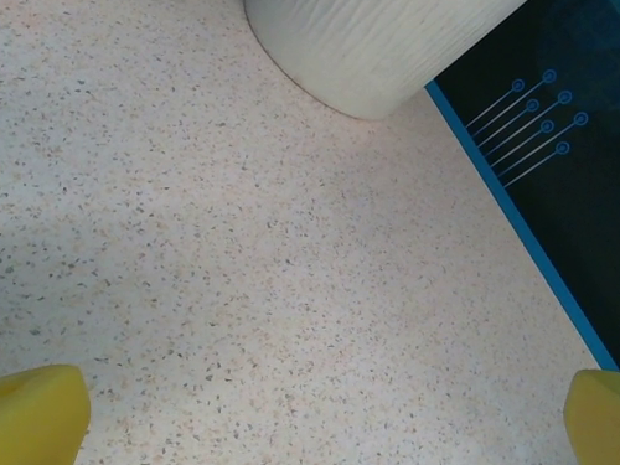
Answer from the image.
| real distance the surface at (137, 393) to the surface at (523, 16) | 0.677 meters. |
| nearer of the surface at (137, 393) and the surface at (323, 40) | The surface at (137, 393). |
| depth gap the surface at (89, 34) vs the surface at (600, 455) | 0.276 meters. |
